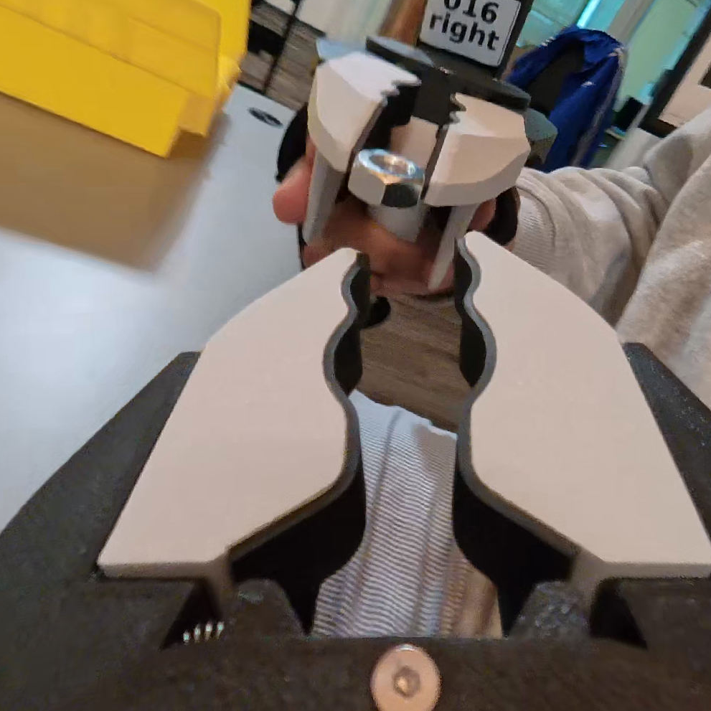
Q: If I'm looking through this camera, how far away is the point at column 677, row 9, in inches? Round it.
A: Roughly 153 in from the viewpoint.
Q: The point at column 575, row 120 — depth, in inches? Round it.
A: It's 78 in away.
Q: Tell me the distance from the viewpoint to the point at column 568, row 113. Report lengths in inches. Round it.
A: Estimated at 77 in.
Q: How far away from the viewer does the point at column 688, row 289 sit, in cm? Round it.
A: Around 30 cm.
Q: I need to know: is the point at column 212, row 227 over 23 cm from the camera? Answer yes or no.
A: yes
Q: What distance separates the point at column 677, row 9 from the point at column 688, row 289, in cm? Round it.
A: Roughly 499 cm in a straight line.
